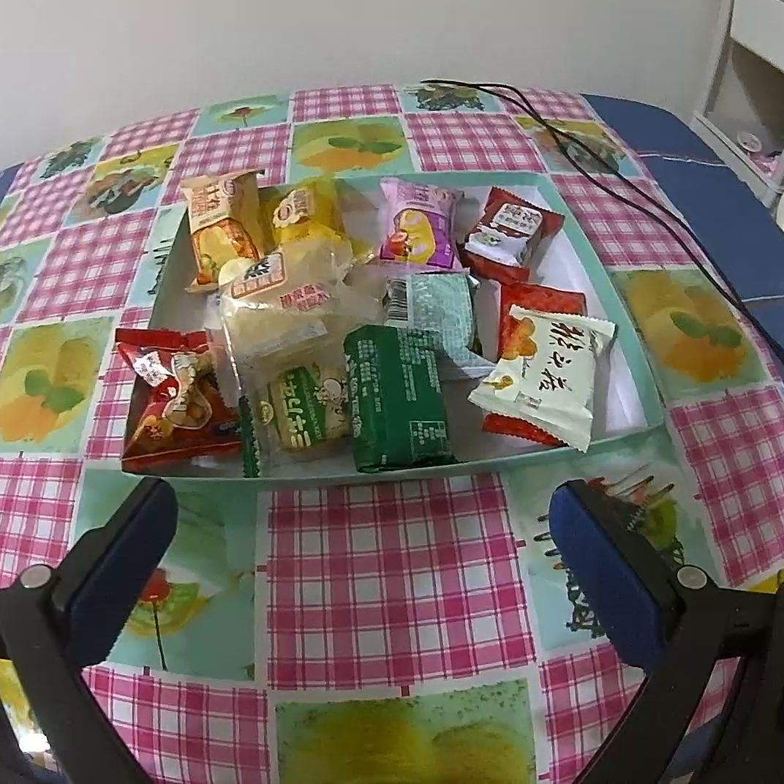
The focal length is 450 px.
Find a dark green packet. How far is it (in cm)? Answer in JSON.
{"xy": [393, 382], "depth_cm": 21.1}
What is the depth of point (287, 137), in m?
0.426
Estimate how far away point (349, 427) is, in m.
0.224
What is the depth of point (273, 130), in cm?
43.9
